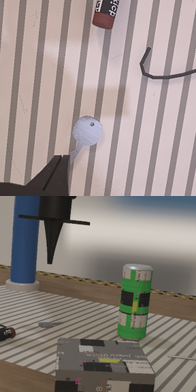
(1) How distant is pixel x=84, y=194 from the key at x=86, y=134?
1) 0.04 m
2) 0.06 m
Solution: 2
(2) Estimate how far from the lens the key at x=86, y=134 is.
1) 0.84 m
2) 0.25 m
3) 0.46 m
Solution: 2
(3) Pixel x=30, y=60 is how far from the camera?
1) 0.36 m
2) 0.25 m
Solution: 2
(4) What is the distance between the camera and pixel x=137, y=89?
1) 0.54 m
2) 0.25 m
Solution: 2
